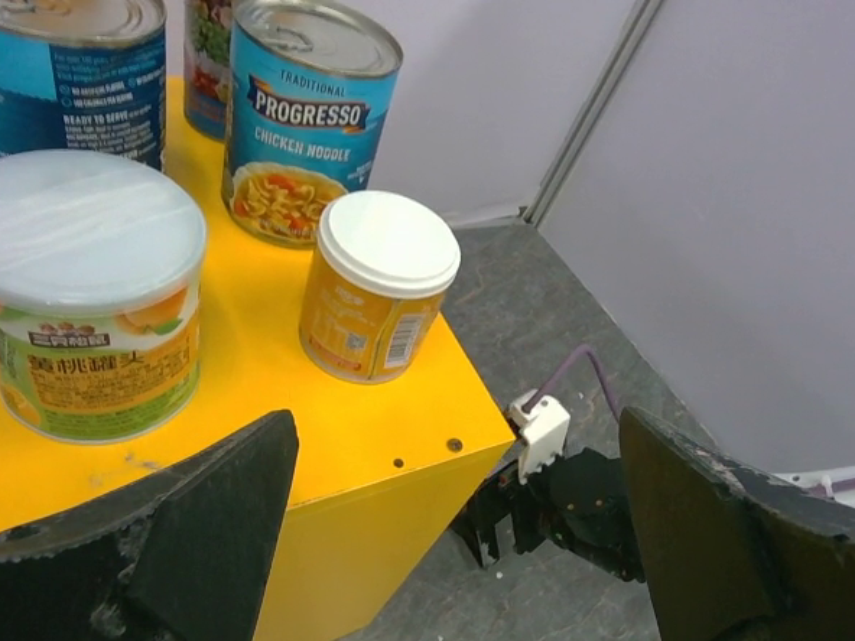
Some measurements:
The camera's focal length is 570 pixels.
Operator: Work out how far the gripper fingertips are from the white lid at (97, 234). Measure in cm.
Robot: 13.3
Operator: Lateral offset direction of the yellow can at (386, 256) relative to the TCP: left or right?
Robot: left
Operator: How far away along the pointing direction is the yellow can at (386, 256) from the gripper fingertips? Measure in cm.
Robot: 10.6
